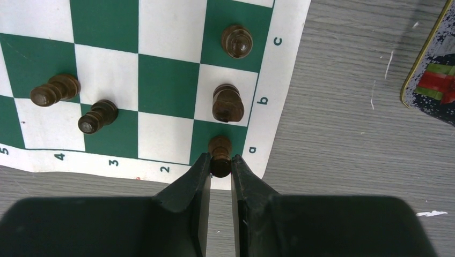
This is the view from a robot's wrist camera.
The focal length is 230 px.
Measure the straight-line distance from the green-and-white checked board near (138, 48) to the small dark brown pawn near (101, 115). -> 4.5 cm.
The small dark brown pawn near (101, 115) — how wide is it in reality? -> 1.1 cm.
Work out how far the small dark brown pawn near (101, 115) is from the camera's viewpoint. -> 13.7 cm.
